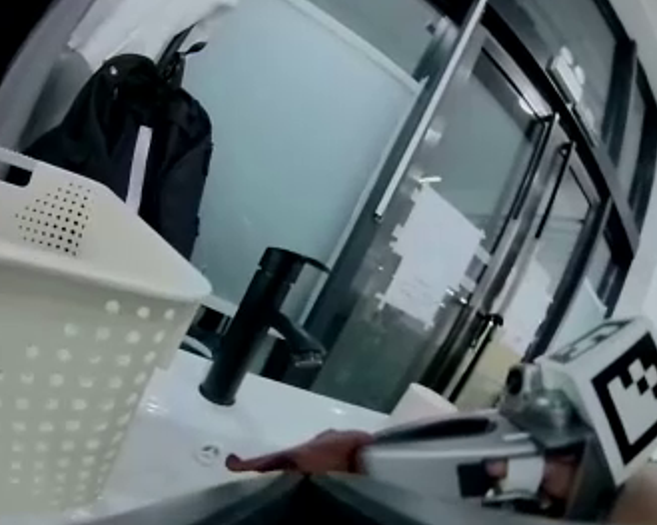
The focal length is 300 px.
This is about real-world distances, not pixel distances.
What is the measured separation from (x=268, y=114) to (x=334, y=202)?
41.9 cm

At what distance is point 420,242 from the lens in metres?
1.36

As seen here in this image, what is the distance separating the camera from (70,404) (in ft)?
0.26

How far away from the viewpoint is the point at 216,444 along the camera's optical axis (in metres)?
0.25

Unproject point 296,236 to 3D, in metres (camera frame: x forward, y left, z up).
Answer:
(1.190, 0.124, 0.104)

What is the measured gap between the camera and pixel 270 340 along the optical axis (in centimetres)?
129.9

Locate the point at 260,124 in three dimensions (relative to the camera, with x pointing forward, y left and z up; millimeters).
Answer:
(1084, 241, 518)

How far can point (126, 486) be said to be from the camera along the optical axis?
0.20m

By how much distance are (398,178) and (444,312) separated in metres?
0.73

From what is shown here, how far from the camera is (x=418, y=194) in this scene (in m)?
1.32

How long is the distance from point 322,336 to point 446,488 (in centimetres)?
112.1

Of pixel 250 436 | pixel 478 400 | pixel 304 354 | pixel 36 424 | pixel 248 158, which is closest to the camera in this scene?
pixel 36 424

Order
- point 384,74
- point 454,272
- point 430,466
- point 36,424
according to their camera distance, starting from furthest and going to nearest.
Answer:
point 454,272 > point 384,74 > point 430,466 > point 36,424

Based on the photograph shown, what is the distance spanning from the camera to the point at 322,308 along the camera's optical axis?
1183 millimetres

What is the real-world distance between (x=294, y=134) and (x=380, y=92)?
1.411 ft

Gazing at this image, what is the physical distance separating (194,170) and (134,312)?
504 mm

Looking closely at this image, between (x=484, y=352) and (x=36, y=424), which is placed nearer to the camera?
(x=36, y=424)

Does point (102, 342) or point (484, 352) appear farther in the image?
point (484, 352)

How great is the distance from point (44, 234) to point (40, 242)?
0.01m

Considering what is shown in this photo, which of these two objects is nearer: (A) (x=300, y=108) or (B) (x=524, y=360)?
(A) (x=300, y=108)

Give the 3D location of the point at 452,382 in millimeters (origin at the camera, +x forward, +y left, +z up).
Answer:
(1549, -709, -648)

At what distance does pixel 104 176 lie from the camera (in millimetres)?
361

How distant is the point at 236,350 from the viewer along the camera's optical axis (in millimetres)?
293
